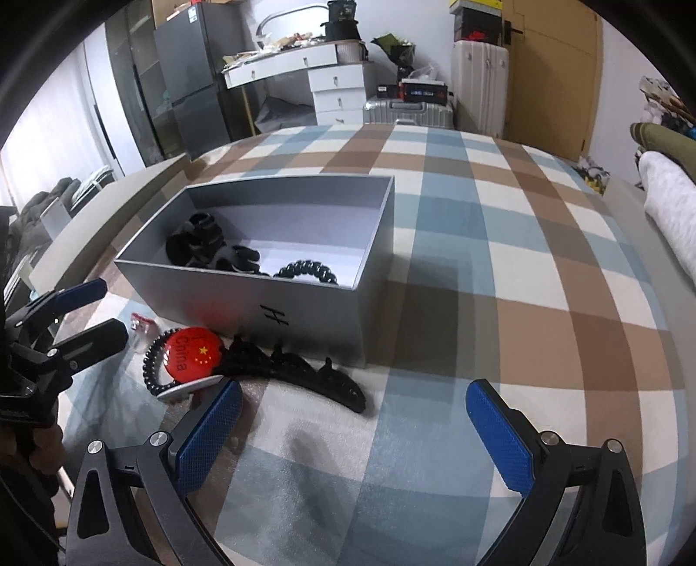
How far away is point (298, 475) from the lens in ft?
0.358

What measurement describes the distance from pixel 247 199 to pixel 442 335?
0.562ft

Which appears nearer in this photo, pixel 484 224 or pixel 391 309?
pixel 391 309

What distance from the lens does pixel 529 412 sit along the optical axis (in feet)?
0.379

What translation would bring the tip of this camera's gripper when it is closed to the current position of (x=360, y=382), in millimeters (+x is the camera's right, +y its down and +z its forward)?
(2, 6, 10)

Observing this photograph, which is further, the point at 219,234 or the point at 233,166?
the point at 233,166

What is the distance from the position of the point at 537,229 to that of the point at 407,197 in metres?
0.136

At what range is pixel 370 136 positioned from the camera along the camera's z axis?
0.400 metres

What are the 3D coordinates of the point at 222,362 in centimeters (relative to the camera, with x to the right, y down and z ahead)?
(-8.0, 3.6, 14.4)

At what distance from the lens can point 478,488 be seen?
0.316ft

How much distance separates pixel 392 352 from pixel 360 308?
0.171 feet

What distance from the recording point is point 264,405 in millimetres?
133

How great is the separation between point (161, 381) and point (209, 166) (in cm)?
42.7

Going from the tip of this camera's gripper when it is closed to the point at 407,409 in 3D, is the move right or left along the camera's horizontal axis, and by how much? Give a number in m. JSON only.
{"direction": "right", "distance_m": 0.025}

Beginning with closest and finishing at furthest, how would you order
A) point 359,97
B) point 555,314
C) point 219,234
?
1. point 555,314
2. point 219,234
3. point 359,97

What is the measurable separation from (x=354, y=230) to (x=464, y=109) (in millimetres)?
1512

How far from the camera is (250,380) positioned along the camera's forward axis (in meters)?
0.143

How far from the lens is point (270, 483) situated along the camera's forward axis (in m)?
0.106

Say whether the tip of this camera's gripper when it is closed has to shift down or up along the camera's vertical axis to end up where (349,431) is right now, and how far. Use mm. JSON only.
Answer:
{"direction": "down", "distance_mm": 27}

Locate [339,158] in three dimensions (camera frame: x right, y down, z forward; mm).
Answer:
(-22, -200, 335)

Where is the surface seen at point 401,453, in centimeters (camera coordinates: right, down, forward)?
(2.2, 7.2, 11.4)

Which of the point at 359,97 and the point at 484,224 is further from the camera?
the point at 359,97

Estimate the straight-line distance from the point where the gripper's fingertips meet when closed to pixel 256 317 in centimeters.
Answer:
5.9

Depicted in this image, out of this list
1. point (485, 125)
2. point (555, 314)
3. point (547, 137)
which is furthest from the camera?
point (547, 137)

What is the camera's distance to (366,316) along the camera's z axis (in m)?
0.123

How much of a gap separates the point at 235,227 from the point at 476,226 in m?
0.213

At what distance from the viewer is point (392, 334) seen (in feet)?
0.513
